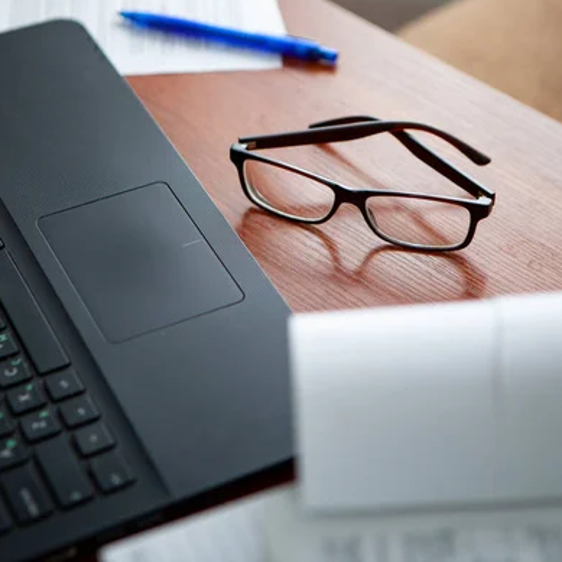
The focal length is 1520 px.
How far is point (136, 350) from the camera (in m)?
0.71
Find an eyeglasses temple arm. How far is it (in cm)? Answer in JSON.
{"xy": [424, 156], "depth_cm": 81.9}
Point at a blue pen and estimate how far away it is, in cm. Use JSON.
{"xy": [236, 36], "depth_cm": 89.2}
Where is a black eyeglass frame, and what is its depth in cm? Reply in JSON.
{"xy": [360, 197], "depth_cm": 78.4}
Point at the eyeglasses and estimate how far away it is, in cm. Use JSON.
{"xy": [372, 202], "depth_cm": 80.5}
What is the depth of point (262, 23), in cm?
90.5
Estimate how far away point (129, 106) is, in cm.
82.4
